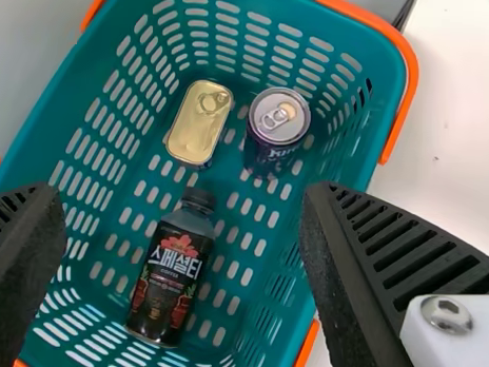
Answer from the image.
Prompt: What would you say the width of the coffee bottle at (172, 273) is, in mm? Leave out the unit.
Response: 55

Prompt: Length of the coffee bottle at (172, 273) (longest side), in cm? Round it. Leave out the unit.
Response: 16

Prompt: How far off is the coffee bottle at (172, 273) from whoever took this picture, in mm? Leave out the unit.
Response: 416

